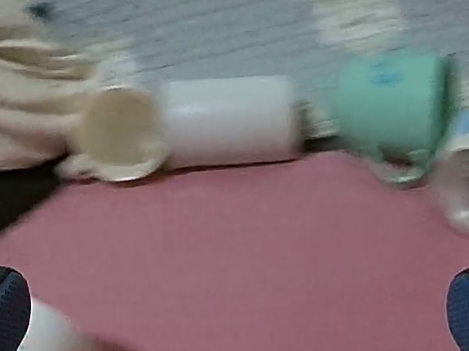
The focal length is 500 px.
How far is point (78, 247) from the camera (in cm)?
36.6
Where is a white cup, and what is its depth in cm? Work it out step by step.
Location: (214, 121)
Edges: (163, 125), (301, 118)
Size in the image = sqrt((301 - 163)^2 + (125 - 118)^2) = 138 px
Real size: about 11.4 cm
Depth = focal length * real size / size in the image = 500 * 11.4 / 138 = 41.3 cm
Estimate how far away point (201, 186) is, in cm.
41.8
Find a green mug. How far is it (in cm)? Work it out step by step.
Location: (391, 103)
Edges: (373, 172), (406, 51)
Size in the image = sqrt((406 - 373)^2 + (172 - 51)^2) = 125 px
Real size: about 10.1 cm
Depth = focal length * real size / size in the image = 500 * 10.1 / 125 = 40.4 cm
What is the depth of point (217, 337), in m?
0.276
